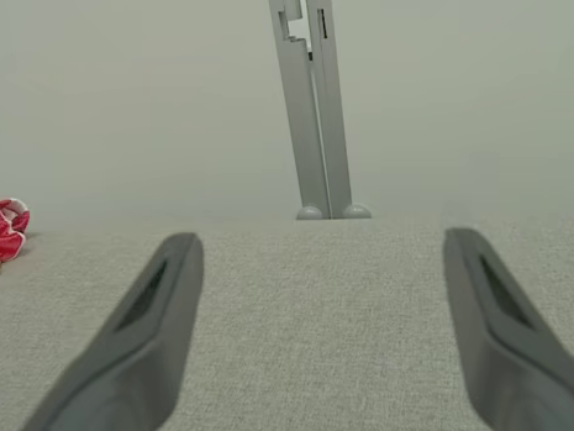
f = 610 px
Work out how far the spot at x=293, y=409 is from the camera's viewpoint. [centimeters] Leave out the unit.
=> 30.2
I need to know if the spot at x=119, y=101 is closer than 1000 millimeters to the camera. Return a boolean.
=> True
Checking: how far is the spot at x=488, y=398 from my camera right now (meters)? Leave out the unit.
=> 0.086
